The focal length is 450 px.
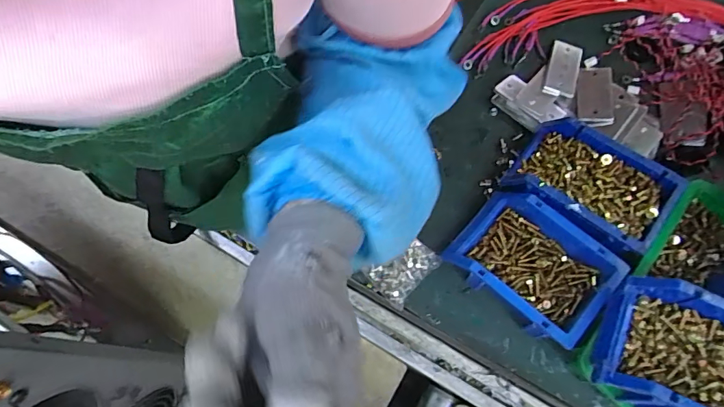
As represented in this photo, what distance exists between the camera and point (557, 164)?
51.9cm

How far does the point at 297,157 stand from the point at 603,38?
0.573 m

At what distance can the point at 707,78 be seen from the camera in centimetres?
55.3

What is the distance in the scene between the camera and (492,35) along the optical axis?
63.0cm

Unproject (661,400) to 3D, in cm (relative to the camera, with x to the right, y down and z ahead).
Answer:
(22.8, 15.0, 34.3)

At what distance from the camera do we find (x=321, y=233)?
0.241m

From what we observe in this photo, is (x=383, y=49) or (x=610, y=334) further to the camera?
(x=610, y=334)

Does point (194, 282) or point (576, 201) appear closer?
point (576, 201)

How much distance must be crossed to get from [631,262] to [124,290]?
0.576 metres

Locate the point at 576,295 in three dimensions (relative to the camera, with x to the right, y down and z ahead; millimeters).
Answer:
(222, 95, 467)

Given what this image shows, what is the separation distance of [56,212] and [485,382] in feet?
1.931

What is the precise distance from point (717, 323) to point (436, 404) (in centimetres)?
28.3

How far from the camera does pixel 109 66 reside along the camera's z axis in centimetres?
19.9

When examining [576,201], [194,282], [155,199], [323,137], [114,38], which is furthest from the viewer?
[194,282]

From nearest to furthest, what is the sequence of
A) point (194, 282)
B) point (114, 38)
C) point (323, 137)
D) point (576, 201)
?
1. point (114, 38)
2. point (323, 137)
3. point (576, 201)
4. point (194, 282)

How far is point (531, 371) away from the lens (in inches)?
19.13

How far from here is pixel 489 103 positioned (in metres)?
0.600

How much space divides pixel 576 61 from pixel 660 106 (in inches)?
4.79

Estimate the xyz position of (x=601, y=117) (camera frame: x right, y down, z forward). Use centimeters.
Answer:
(30.6, -11.0, 57.4)

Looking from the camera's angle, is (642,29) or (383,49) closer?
(383,49)

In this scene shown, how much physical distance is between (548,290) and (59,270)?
591mm

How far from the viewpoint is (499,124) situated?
59.6 centimetres

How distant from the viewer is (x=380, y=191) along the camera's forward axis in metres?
0.262
